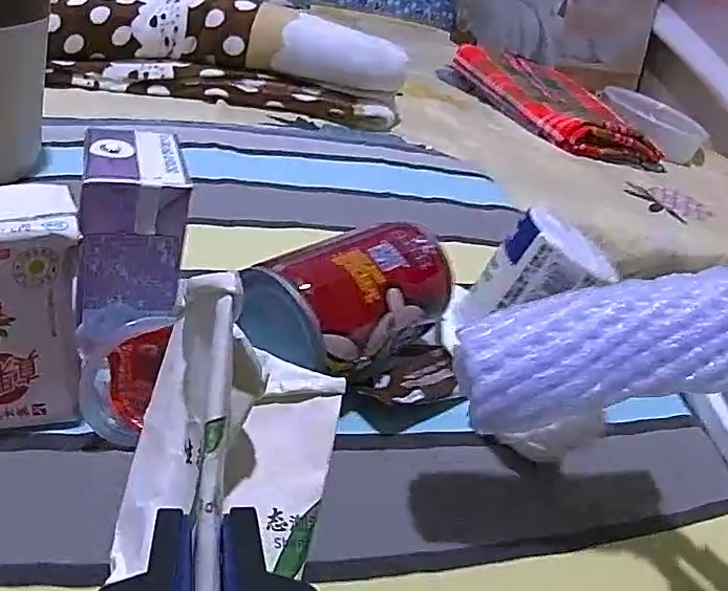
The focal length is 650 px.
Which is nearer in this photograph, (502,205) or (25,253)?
(25,253)

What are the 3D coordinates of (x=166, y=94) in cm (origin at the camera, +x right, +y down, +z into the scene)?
(-22.3, -24.2, 71.6)

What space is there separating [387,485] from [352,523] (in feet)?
0.070

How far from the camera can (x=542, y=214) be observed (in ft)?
0.870

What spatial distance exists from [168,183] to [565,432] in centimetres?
16.0

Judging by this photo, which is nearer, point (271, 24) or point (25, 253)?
point (25, 253)

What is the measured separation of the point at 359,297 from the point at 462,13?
57.44 inches

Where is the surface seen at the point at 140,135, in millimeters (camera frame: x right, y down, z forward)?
(-81, -61, 226)

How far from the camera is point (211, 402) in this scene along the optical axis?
129 mm

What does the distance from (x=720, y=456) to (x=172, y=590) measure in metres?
0.281

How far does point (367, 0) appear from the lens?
145.7 cm

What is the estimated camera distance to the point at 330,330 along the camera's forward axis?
207 mm

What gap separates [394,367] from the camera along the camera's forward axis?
0.245m

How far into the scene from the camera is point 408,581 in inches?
7.01

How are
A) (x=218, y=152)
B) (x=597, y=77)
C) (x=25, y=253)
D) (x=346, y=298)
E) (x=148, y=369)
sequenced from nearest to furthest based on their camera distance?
(x=25, y=253), (x=148, y=369), (x=346, y=298), (x=218, y=152), (x=597, y=77)

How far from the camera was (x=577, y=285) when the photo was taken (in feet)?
0.794

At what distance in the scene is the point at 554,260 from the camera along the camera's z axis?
0.791 ft

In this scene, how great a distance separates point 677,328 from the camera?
0.543 feet

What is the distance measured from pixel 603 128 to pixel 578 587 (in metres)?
0.864

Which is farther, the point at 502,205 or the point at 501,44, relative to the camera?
the point at 501,44

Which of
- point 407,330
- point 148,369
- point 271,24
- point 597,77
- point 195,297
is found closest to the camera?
point 195,297

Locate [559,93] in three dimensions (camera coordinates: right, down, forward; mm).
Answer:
(349, -346, 1047)

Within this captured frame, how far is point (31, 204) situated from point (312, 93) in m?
0.632
